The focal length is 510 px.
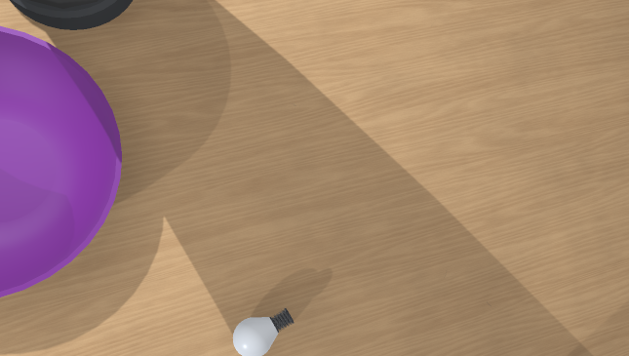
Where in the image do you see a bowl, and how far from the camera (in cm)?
[9,161], 32.6 cm

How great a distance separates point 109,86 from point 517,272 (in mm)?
317

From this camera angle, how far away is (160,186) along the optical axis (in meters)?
0.34

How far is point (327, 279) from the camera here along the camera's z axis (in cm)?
35.1

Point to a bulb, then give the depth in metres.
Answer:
[258, 334], 0.314 metres

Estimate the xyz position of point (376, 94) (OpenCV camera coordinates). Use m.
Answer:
(0.046, -0.062, 0.380)

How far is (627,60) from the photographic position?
1.393ft

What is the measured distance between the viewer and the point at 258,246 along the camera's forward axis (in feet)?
1.14

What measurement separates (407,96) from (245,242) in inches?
6.34

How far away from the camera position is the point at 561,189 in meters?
0.39

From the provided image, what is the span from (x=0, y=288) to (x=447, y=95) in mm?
317

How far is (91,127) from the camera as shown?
1.060 ft

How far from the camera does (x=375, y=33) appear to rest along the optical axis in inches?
15.28

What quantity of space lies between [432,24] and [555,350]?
0.867ft

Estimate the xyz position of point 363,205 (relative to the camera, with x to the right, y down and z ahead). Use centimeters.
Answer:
(3.5, 1.9, 36.4)

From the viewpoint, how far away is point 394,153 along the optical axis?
0.38 metres
